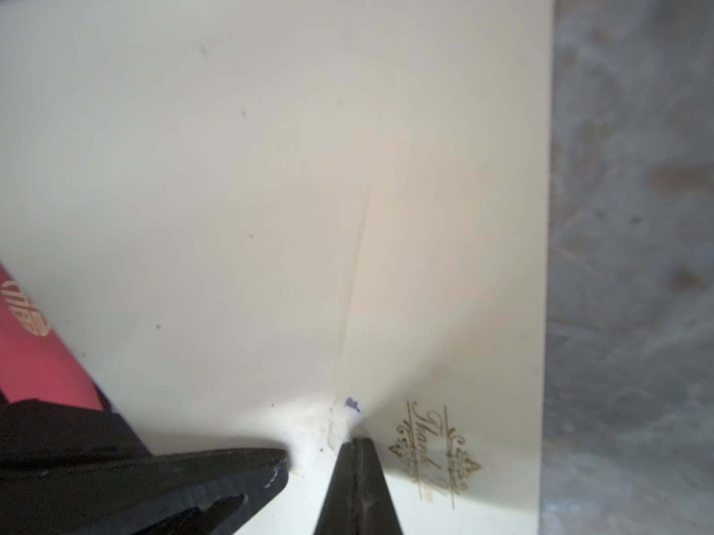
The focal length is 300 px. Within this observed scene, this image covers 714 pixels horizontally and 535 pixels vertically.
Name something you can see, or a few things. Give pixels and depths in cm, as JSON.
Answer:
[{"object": "cream envelope", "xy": [262, 185], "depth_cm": 7.3}]

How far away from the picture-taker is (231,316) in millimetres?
87

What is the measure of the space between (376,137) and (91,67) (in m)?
0.074

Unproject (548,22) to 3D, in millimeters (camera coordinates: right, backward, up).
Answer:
(31, -51, 37)

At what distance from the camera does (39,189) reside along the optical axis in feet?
0.297

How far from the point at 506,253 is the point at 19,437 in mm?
123

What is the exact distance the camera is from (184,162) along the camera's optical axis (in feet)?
0.251

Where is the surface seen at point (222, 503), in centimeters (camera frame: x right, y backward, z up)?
(-4.4, -9.3, -7.3)

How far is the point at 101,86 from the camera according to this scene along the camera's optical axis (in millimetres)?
77

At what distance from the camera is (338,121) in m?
0.064

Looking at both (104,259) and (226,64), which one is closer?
(226,64)

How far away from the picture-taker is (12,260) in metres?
0.104

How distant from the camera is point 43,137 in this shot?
0.281ft

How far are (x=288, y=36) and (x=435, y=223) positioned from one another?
0.045 meters

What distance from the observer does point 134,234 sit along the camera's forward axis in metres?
0.086

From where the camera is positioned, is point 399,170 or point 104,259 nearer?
point 399,170

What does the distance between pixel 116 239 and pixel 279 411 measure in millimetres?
70
